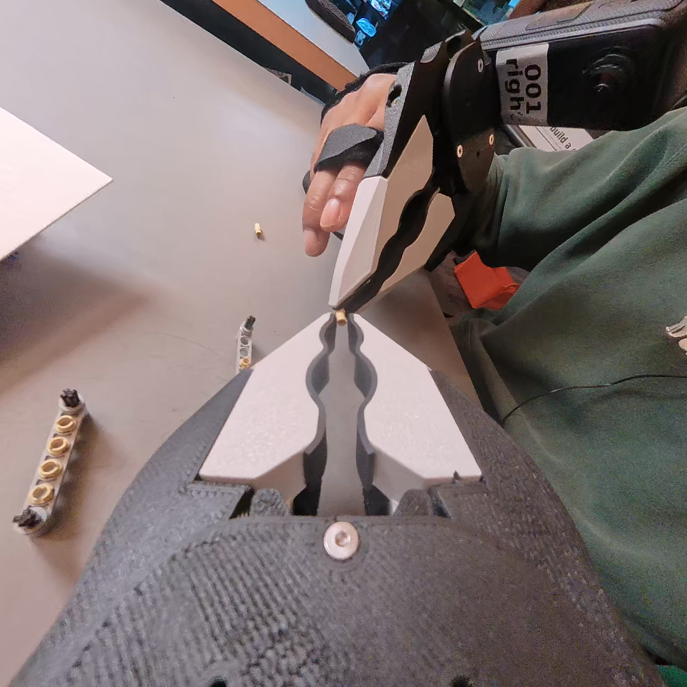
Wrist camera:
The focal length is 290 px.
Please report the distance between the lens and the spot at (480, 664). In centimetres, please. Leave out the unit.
3.8

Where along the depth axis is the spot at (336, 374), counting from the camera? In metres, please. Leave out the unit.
0.213

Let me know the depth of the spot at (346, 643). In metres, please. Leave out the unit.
0.040

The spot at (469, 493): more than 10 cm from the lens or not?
no

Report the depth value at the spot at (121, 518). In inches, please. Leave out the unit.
2.2

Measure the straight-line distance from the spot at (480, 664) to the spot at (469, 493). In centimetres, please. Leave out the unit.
2.7

